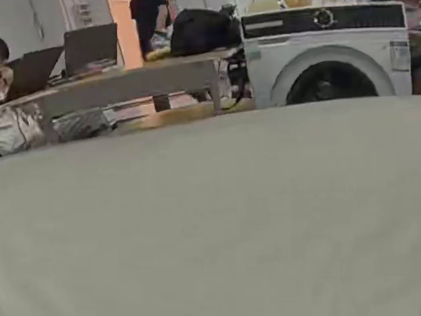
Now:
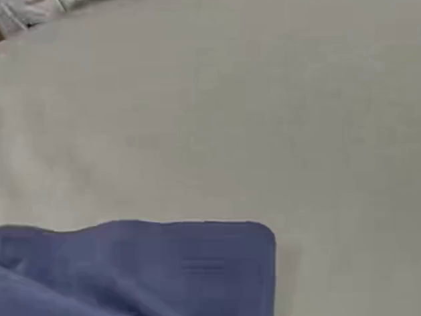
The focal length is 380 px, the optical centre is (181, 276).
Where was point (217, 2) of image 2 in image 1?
[145, 171]
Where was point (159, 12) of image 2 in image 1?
[102, 174]
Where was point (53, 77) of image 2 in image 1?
[19, 224]
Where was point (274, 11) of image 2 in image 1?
[181, 186]
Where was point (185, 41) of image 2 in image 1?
[116, 210]
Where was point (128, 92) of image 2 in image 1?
[74, 250]
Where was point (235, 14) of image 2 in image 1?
[155, 187]
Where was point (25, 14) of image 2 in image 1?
out of view
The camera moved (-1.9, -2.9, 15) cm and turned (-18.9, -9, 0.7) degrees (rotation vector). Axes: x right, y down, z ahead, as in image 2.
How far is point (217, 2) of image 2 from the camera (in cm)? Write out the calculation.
Same point in image 1: (145, 171)
Lens distortion: too large to triangulate
Estimated depth ~ 42.9 cm
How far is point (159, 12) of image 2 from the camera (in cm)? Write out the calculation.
Same point in image 1: (102, 174)
Lens distortion: too large to triangulate
Estimated depth ~ 48.5 cm
